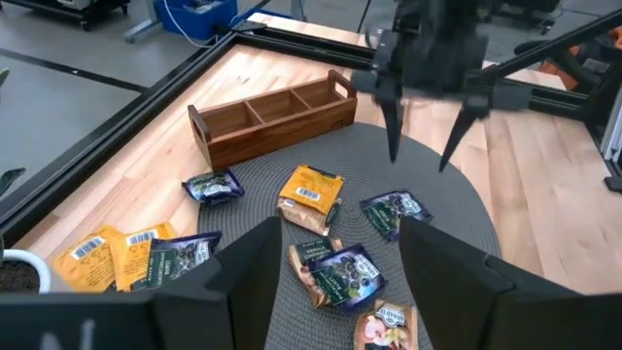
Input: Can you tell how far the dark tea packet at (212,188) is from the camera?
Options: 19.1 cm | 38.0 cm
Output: 38.0 cm
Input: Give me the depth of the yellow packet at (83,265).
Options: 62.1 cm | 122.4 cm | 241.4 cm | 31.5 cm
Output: 31.5 cm
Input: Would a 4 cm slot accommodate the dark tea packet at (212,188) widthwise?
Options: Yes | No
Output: No
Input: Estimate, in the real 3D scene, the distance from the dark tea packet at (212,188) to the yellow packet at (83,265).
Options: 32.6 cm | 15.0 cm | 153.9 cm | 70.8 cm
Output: 15.0 cm
